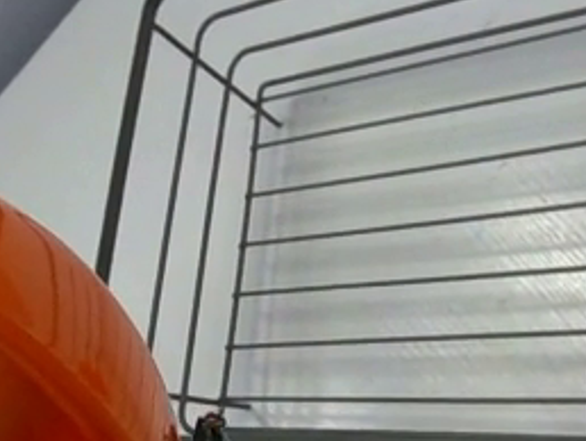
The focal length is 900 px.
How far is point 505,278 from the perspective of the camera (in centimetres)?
44.5

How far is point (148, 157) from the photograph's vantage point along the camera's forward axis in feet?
1.988

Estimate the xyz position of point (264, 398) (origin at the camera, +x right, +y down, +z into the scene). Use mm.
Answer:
(-16, 98, 485)

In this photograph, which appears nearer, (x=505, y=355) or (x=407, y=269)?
(x=505, y=355)

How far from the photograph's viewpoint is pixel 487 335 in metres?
0.433

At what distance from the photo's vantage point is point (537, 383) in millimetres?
418

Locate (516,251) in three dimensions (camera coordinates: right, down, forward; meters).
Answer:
(0.108, 0.016, 0.448)

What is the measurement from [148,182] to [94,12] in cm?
17.8

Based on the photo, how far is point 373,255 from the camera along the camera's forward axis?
488 millimetres

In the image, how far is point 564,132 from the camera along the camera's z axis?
46.0 centimetres

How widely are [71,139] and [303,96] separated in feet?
0.647

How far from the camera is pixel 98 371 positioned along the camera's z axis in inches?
4.31

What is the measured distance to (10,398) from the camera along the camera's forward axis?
6.47 inches

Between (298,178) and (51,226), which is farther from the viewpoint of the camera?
(51,226)

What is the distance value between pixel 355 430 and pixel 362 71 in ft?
0.704

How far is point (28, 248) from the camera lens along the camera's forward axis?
0.115 meters

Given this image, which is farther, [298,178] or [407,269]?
[298,178]

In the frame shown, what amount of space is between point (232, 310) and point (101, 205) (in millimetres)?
157

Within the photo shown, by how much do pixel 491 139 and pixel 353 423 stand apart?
16.3 cm

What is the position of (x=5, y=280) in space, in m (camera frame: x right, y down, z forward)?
(-0.035, 0.007, 0.105)

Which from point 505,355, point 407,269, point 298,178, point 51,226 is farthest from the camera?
point 51,226

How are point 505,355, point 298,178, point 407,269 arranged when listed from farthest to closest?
point 298,178
point 407,269
point 505,355

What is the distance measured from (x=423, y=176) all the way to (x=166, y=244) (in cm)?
15.5
